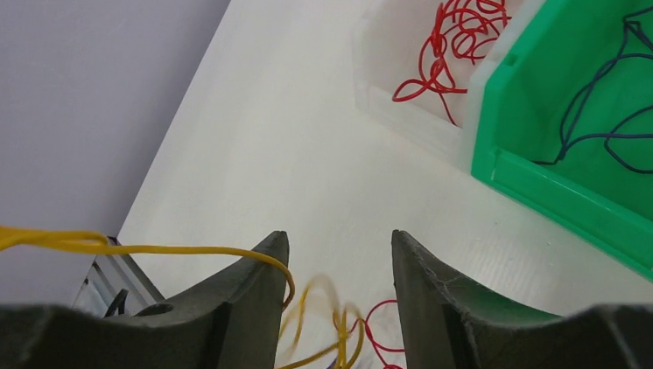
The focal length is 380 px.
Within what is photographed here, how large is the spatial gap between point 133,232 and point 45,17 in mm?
298

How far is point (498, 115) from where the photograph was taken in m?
0.21

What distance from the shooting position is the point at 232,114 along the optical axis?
1.627 feet

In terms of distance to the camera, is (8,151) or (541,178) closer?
(541,178)

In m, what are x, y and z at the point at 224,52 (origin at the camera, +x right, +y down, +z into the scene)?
(-0.149, -0.194, 0.564)

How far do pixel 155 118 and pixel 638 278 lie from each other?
0.63 meters

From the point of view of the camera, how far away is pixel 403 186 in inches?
11.98

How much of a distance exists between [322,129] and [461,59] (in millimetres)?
146

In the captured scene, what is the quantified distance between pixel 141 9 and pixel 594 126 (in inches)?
23.19

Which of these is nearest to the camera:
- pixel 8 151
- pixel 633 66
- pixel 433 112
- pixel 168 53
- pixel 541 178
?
pixel 541 178

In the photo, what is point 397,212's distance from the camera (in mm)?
299

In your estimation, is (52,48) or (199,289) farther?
(52,48)

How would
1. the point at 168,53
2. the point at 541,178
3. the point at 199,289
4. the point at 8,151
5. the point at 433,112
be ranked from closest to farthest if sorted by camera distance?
the point at 199,289 < the point at 541,178 < the point at 433,112 < the point at 8,151 < the point at 168,53

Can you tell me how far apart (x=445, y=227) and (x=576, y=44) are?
0.14 meters

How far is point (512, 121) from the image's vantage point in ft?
0.72

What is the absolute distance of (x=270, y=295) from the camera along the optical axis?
11.0 centimetres

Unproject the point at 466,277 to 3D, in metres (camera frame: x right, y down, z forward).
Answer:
(0.035, 0.024, 0.093)

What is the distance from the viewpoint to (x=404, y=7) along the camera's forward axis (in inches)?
11.32

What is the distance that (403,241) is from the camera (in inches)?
4.94

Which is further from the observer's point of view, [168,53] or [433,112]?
[168,53]

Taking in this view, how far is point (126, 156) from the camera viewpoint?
60.4 cm

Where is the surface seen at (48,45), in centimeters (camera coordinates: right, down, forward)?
(-35.8, -18.0, 50.4)

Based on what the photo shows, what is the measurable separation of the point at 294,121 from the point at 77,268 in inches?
17.69
